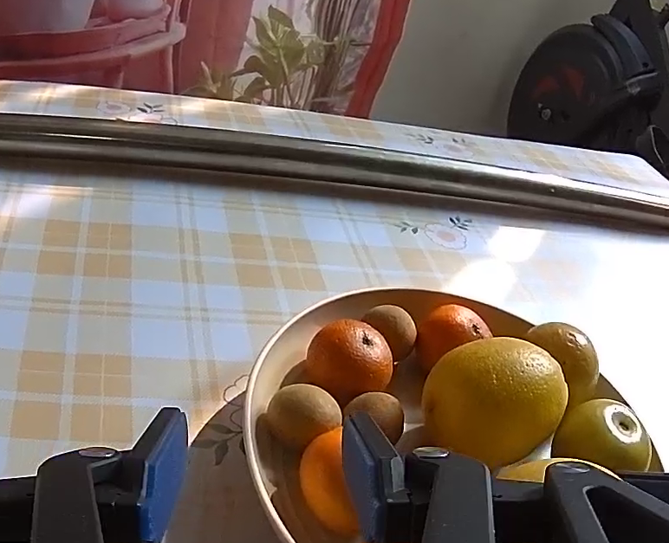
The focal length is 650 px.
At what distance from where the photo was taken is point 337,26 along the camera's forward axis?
996mm

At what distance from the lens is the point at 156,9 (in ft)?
2.388

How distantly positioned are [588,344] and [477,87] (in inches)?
57.01

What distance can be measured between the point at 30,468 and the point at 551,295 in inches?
12.80

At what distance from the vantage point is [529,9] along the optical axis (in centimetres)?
151.9

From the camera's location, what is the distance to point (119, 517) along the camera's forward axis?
0.092 metres

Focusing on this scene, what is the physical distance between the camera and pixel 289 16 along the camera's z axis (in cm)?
91.2

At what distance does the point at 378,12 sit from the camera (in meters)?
1.035

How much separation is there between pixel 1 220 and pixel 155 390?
144 millimetres

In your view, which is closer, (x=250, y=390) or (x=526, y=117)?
(x=250, y=390)

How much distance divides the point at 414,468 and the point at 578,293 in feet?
1.146

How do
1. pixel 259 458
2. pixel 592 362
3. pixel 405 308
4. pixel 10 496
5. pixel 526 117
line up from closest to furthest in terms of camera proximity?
pixel 10 496
pixel 259 458
pixel 592 362
pixel 405 308
pixel 526 117

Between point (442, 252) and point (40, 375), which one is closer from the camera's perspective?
point (40, 375)

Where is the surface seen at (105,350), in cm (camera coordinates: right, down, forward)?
(-9.9, 3.5, 27.0)

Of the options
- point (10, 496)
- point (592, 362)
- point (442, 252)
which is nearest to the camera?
point (10, 496)

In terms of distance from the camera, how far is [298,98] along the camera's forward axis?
102.3cm

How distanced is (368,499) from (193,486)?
141mm

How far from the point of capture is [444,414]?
9.73 inches

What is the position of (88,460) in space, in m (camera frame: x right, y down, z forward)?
(-0.039, 0.030, 0.095)

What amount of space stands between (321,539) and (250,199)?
0.239m

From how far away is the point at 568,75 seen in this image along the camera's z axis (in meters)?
1.367

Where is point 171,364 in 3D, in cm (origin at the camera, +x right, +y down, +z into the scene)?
(-7.1, 4.1, 27.6)
